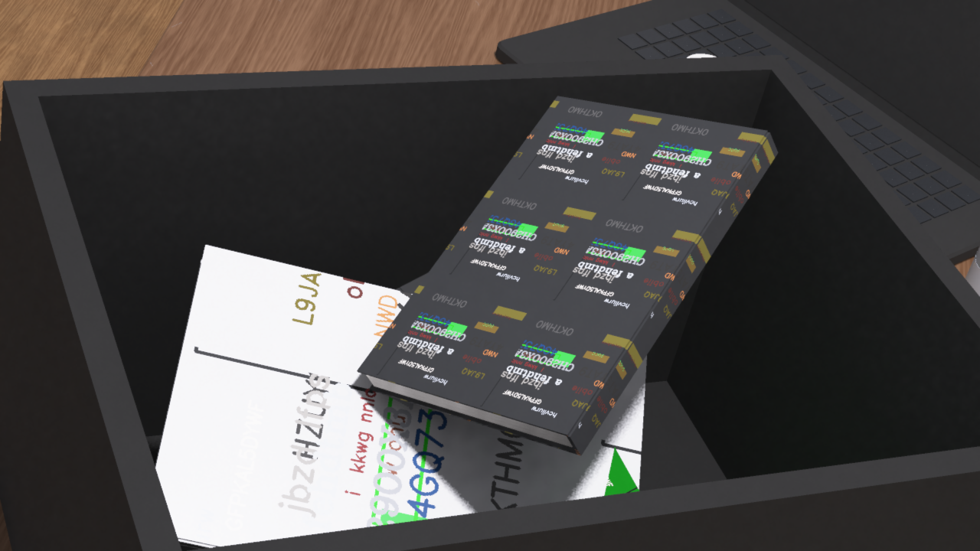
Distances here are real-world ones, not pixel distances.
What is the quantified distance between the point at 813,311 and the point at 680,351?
146 mm

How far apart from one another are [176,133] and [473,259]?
149 mm

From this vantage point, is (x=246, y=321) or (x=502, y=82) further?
(x=502, y=82)

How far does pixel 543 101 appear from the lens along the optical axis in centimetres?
94.4

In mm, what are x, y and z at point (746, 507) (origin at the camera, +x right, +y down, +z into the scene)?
(97, 88, 724)

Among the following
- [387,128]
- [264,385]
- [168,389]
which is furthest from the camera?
[168,389]

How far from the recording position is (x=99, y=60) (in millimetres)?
2441

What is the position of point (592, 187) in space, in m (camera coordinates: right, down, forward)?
(0.046, -0.040, 0.868)

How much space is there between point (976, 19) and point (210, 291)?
2.257 ft

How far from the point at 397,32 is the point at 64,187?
603mm

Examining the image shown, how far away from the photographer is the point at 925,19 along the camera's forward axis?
1360mm

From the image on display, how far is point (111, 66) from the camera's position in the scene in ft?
7.988

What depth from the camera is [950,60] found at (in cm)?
134.9

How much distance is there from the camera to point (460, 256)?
2.858ft

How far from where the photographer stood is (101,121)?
860 mm

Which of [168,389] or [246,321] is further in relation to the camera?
[168,389]

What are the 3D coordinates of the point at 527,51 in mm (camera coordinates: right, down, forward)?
(27, -160, 1360)

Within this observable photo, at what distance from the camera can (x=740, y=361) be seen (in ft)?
3.395

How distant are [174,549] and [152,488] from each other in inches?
1.15

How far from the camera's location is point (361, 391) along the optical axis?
2.806 feet

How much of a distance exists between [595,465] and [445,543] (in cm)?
20.3

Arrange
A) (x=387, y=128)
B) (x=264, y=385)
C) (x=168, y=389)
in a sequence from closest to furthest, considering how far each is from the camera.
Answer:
(x=264, y=385) → (x=387, y=128) → (x=168, y=389)
